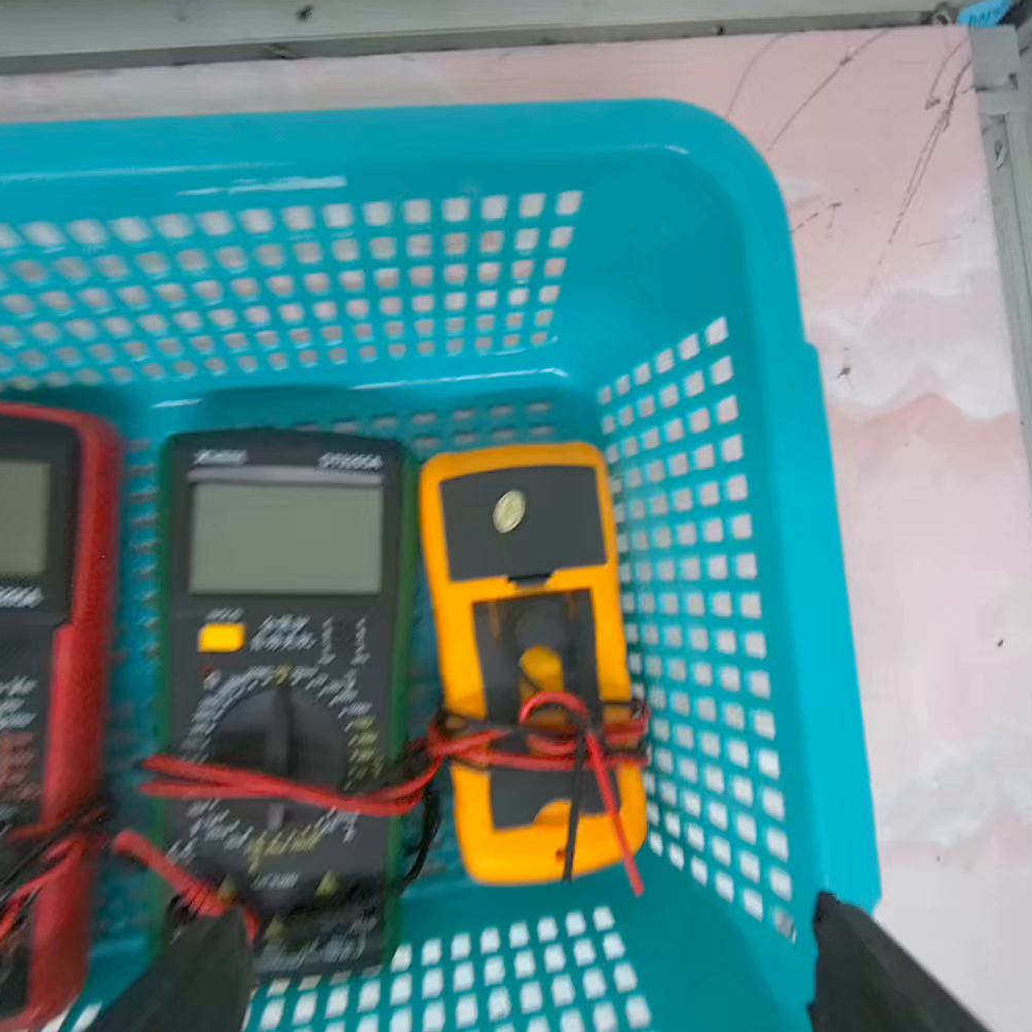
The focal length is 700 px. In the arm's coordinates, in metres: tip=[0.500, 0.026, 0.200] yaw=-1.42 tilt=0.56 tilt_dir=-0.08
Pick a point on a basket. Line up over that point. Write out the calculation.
Basket: at (179, 148)
Where the gripper would land: (462, 761)
Error right in the picture ≈ -0.070 m
Error up in the picture ≈ 0.142 m
Picture right, in the arm's axes = (cos(yaw), sin(yaw)) = (cos(-1.42), sin(-1.42)) = (0.150, -0.989)
Picture up, in the arm's axes = (-sin(yaw), cos(yaw)) = (0.989, 0.150)
Move = error right × picture right + error up × picture up = -0.070 × (0.150, -0.989) + 0.142 × (0.989, 0.150) = (0.130, 0.091) m
Target = tip + move = (0.500, 0.026) + (0.130, 0.091) = (0.630, 0.117) m
Length of the move = √(0.130² + 0.091²) = 0.159 m
Lined up before moving (within 0.02 m)? 0.159 ≥ 0.02, so no
